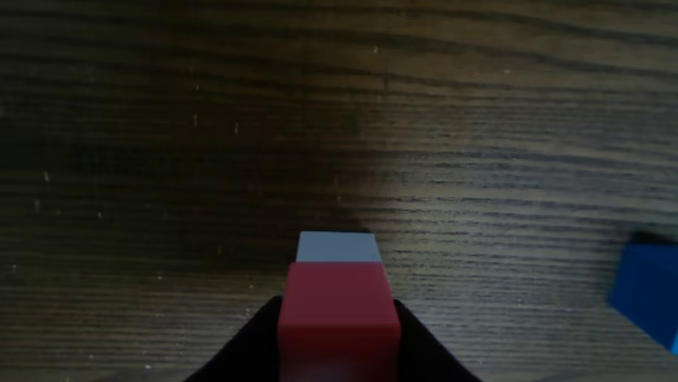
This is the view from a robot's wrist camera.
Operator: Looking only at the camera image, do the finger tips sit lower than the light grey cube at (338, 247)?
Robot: Yes.
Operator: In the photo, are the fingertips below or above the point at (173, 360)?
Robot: Above.
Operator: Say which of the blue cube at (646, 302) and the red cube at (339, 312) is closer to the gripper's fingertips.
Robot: The red cube.
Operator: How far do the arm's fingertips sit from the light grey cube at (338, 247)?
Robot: 22mm.
